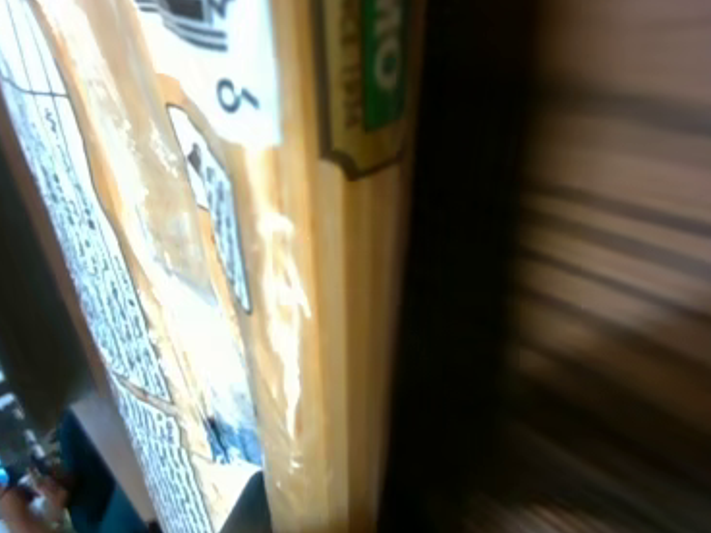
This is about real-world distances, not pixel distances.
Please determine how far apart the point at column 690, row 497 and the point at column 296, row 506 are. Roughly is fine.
About 0.04 m apart.
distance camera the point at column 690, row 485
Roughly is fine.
I'd estimate 0.06 m.
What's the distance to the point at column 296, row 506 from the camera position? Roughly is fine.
Somewhere near 0.07 m.
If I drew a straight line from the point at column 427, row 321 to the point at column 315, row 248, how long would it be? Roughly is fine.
Looks like 0.03 m.
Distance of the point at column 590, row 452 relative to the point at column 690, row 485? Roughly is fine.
0.01 m
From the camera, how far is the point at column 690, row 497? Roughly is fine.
It's 0.06 m away.
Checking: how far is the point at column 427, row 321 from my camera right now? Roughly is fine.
Close to 0.09 m.
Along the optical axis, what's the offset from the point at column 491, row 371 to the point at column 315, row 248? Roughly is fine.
I'd say -0.02 m.
